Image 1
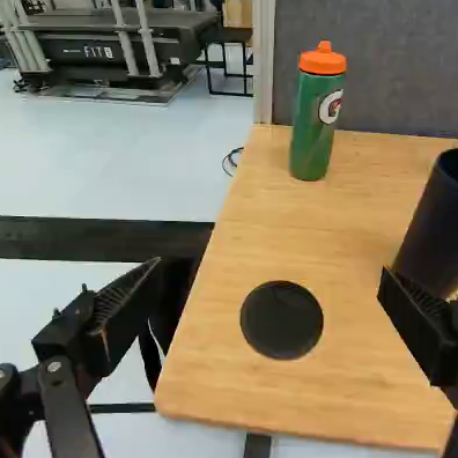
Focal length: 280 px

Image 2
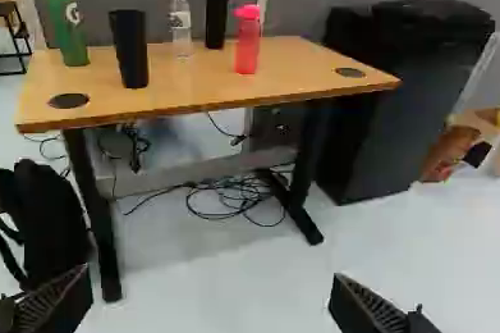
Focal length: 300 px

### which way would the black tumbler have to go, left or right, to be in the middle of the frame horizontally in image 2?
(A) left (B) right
B

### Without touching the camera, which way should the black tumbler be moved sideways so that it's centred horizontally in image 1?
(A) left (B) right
A

